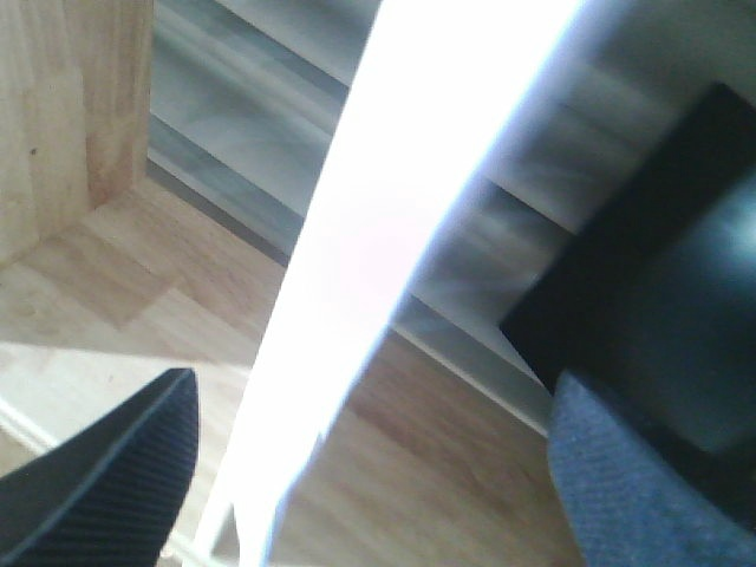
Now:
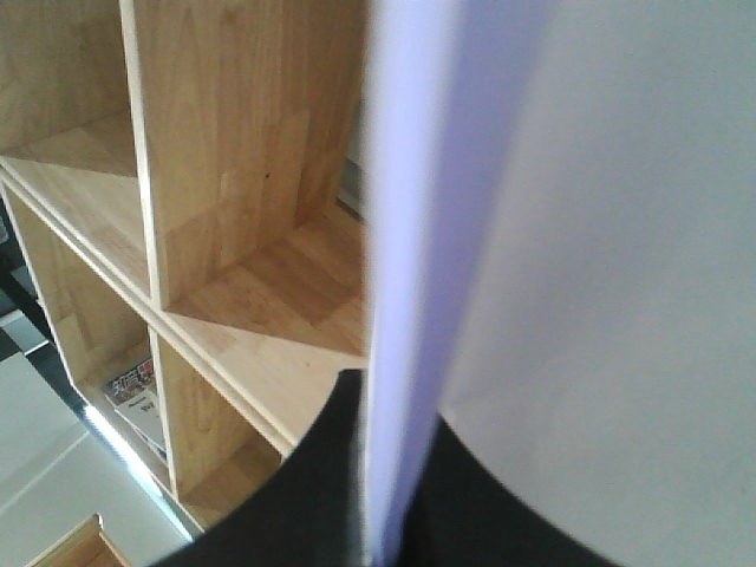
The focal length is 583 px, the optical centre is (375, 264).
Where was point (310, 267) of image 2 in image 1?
[113, 256]
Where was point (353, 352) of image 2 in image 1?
[171, 356]
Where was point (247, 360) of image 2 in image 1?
[30, 383]
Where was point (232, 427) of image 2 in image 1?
hidden
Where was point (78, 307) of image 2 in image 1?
out of view
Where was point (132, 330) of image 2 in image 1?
out of view
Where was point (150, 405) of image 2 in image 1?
out of view
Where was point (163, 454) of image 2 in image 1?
out of view
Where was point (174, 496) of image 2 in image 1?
out of view
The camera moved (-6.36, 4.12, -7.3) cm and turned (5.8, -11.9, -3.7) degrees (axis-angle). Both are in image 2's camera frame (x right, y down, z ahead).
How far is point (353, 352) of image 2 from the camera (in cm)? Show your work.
Match in image 1: (171, 356)
Lens distortion: small
Without the rotation = (171, 356) rotated by (-5.8, 11.9, 3.7) degrees = (290, 402)
Parallax in x = 290 - 353 = -63 px
Pixels from centre = 290 - 375 = -85 px
Depth = (focal length · move right - pixels from centre · move ahead) / parallax = (583 · (-6.36) - (-85) · (-7.3)) / (-63) = (-3707.88 - 620.5) / (-63) = -4328.38 / (-63) = 68.7 cm
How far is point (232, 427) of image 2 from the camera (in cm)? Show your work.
Match in image 1: hidden, so can't triangulate
Depth by eye ≈ 107.2 cm
